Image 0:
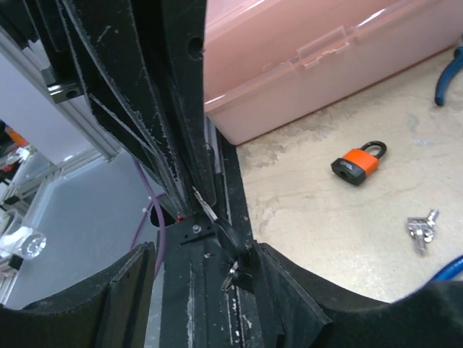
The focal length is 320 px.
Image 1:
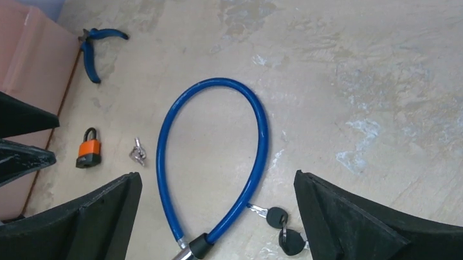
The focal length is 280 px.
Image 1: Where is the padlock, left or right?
left
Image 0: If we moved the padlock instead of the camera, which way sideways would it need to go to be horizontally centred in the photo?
left
